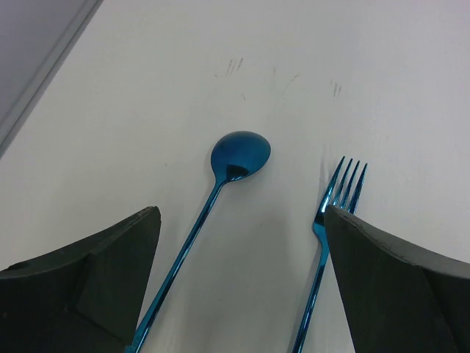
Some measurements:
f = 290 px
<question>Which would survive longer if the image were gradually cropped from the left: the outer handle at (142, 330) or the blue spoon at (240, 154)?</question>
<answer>the blue spoon</answer>
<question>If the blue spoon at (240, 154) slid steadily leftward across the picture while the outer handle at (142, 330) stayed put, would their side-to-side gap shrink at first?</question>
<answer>yes</answer>
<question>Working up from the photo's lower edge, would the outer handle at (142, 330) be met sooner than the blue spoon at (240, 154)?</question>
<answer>yes</answer>
